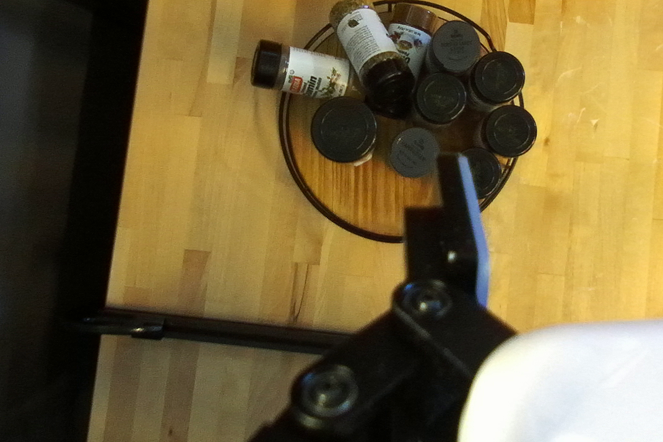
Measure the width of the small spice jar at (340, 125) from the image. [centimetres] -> 5.4
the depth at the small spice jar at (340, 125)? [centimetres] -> 53.1
